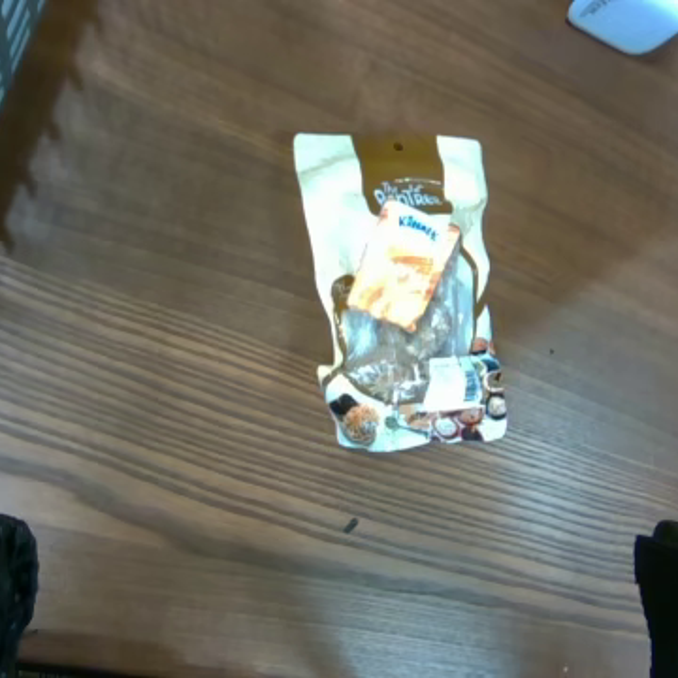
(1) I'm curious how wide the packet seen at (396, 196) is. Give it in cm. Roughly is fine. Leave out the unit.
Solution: 13
